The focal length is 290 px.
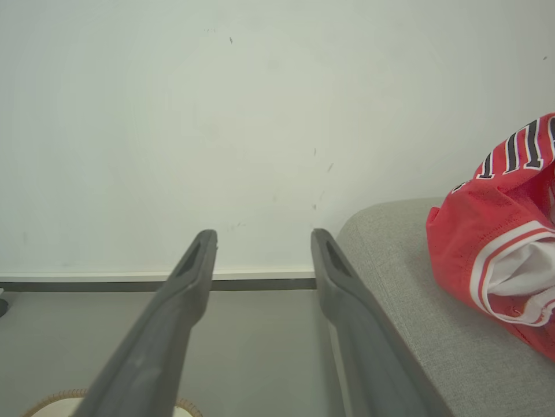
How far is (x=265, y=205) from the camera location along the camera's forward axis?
2.068ft

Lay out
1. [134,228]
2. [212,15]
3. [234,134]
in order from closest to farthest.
[212,15] < [234,134] < [134,228]

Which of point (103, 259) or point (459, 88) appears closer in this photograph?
point (459, 88)

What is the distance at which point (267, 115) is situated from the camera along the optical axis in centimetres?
53.9

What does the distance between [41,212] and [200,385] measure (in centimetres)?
55.1

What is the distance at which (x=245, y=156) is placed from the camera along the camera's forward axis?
1.897 ft

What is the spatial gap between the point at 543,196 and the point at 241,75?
46.1cm

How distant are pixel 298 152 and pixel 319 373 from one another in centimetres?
44.0

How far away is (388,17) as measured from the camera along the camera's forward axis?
17.94 inches

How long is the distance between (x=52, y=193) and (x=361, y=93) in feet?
2.318

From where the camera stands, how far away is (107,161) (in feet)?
1.945

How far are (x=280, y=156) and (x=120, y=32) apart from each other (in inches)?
14.13

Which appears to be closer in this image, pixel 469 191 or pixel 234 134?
pixel 469 191

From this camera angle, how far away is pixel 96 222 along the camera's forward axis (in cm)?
66.8

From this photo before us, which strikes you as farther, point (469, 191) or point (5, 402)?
point (5, 402)

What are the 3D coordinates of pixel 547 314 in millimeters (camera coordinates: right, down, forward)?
(198, 78, 202)

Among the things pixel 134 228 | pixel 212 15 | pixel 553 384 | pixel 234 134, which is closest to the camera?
pixel 553 384

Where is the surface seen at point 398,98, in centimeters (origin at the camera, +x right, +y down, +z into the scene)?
(22.1, -20.0, 51.6)

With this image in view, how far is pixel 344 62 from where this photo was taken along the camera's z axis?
49.1 centimetres

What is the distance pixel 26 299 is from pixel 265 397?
0.733m

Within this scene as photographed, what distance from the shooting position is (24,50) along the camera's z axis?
49.3 centimetres

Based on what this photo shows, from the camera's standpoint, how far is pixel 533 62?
477mm

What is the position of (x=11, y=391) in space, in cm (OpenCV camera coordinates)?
(-55.3, 38.1, 54.4)
